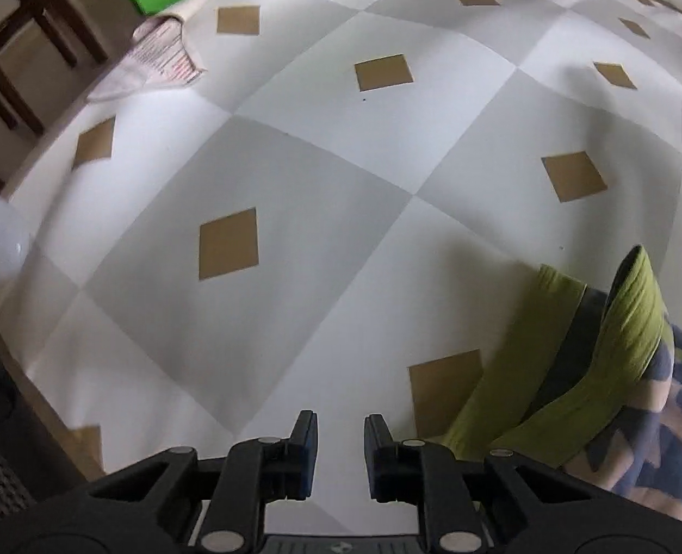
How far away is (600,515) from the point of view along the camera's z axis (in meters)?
0.055

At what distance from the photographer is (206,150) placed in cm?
30.6

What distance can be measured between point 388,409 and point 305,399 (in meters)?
0.049

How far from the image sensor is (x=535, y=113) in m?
0.291

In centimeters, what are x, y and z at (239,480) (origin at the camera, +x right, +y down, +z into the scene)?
(-2.2, 4.3, 7.7)

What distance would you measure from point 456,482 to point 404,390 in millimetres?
145

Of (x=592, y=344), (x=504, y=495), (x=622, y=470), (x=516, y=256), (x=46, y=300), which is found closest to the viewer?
(x=504, y=495)

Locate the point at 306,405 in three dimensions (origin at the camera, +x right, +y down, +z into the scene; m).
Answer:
(-0.020, 0.074, 0.225)

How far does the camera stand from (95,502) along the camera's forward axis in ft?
0.196

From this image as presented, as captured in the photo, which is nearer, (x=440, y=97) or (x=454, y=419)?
(x=454, y=419)

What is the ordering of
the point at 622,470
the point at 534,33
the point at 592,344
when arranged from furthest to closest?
the point at 534,33 > the point at 592,344 > the point at 622,470

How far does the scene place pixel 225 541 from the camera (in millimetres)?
56

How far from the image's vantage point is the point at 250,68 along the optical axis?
337mm

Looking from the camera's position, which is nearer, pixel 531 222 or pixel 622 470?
pixel 622 470

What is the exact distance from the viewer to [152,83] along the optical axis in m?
0.305

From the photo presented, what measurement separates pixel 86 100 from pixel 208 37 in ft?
0.424

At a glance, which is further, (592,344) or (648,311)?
(592,344)

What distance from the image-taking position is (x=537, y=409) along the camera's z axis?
19.1 cm

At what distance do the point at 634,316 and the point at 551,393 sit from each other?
0.212 feet

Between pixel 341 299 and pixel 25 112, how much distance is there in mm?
1314

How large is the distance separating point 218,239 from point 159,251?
0.159 feet

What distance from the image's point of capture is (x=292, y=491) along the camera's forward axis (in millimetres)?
98

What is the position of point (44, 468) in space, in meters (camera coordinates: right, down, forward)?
(-0.449, 0.271, 0.436)
